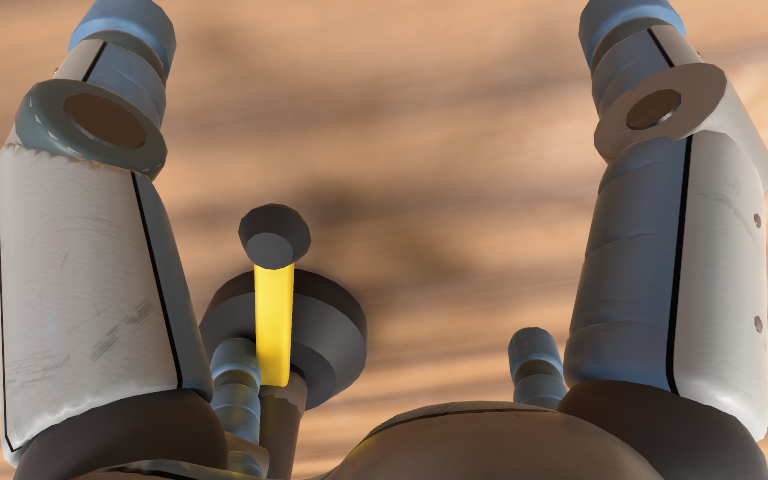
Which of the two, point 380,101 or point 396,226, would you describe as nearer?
point 380,101

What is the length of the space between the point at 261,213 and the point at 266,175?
50 millimetres

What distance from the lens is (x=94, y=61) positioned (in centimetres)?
8.2

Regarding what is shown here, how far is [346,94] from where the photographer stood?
0.168 meters

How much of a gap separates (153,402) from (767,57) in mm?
226

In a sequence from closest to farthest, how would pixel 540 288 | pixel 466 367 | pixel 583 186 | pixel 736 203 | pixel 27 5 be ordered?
pixel 736 203 → pixel 27 5 → pixel 583 186 → pixel 540 288 → pixel 466 367

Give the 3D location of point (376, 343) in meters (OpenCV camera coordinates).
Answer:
(-0.004, 0.062, 0.252)

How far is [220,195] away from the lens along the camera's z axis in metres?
0.194

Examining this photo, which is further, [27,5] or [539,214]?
[539,214]

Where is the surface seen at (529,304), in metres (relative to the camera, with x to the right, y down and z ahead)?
(0.081, 0.036, 0.236)

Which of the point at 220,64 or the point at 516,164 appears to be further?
the point at 516,164

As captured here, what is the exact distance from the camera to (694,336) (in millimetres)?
48

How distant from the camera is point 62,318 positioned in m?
0.050

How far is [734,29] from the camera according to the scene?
0.514ft

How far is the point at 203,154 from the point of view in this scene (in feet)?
0.598

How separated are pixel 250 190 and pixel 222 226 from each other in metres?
0.026

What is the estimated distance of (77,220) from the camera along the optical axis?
2.26 inches

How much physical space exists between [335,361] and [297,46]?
0.467 feet

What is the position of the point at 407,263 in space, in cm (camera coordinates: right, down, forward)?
(1.2, 1.2, 21.8)

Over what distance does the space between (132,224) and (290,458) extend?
0.149 meters

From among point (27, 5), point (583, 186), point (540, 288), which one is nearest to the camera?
point (27, 5)

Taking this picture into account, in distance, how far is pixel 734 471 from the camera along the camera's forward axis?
0.138ft

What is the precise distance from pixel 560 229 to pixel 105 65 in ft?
0.623
